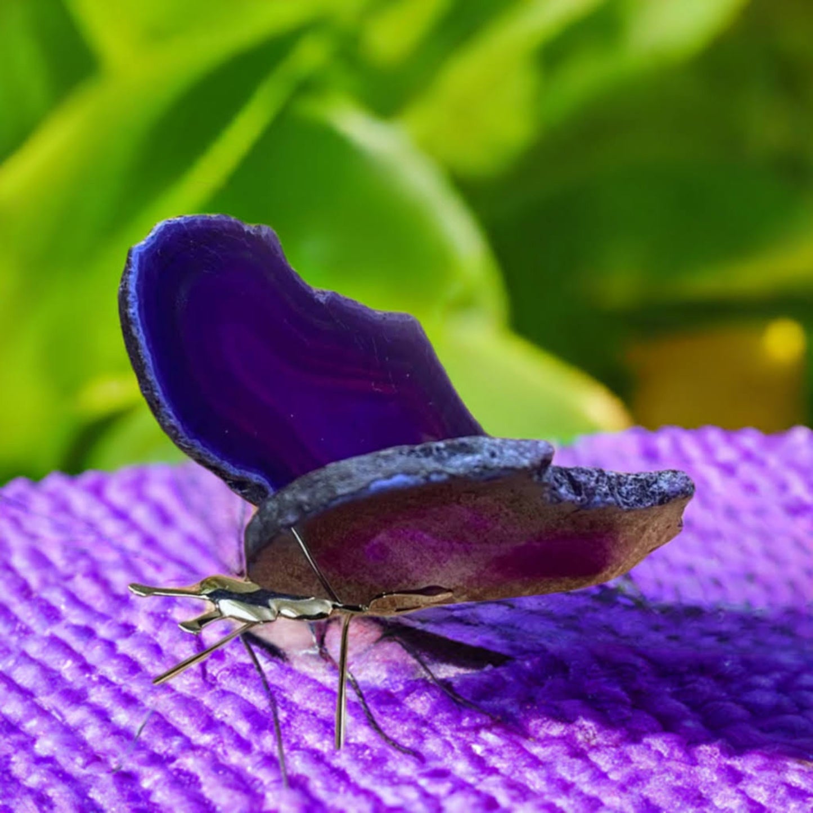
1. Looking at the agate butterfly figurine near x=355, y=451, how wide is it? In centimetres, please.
8.2 cm
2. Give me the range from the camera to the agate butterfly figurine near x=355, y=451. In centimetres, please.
25.6 cm
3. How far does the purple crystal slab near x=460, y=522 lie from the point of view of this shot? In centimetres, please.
22.5 cm
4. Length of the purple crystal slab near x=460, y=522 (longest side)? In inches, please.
2.4 in
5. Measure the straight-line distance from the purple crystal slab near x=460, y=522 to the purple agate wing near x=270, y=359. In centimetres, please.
4.7 cm
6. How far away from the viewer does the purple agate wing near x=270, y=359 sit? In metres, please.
0.253 m
